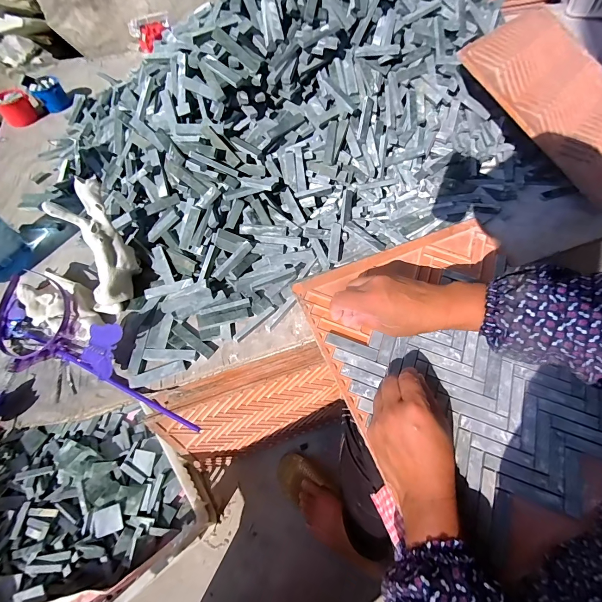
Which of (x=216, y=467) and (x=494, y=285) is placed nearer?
(x=494, y=285)

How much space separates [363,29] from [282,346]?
1.545 ft

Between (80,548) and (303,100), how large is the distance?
2.801 feet

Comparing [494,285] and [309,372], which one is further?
[309,372]

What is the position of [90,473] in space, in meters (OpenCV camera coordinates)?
(-0.431, 0.353, 0.653)

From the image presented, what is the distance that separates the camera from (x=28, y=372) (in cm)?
36.6

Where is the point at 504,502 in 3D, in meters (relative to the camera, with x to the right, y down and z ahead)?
(0.204, 0.202, 0.320)

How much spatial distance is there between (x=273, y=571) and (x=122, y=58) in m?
1.209

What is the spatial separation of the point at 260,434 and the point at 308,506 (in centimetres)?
18.5

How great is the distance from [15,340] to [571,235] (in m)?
0.772

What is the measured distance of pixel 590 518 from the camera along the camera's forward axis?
31.3cm

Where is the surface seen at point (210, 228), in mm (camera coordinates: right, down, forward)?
(-120, -96, 425)

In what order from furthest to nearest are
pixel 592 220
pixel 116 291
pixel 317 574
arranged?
pixel 317 574, pixel 592 220, pixel 116 291

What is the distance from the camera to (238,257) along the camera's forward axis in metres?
0.418

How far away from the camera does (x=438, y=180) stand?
494 millimetres

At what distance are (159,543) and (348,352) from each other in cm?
57.3

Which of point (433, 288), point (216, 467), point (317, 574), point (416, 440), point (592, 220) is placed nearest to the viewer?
point (416, 440)

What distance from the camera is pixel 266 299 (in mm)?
422

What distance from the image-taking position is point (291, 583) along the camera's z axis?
62.0cm

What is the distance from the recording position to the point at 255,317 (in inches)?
16.22

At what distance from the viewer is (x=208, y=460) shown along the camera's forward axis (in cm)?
69.5

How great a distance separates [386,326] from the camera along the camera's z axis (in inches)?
13.24

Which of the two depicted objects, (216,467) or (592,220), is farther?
(216,467)
